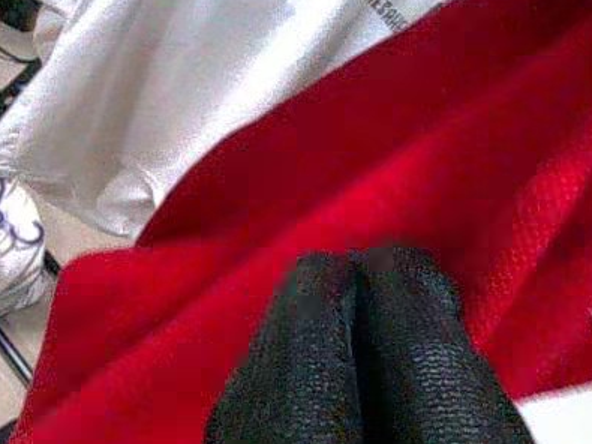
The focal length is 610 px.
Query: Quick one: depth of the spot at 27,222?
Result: 100.1 centimeters
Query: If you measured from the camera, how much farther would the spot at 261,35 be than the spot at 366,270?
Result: 51.8 centimeters
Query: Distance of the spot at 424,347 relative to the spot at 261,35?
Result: 57.5 centimeters
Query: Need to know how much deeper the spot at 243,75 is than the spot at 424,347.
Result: 56.0 centimeters
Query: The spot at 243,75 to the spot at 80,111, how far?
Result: 16.9 centimeters
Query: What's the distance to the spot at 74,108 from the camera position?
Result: 58.6 centimeters
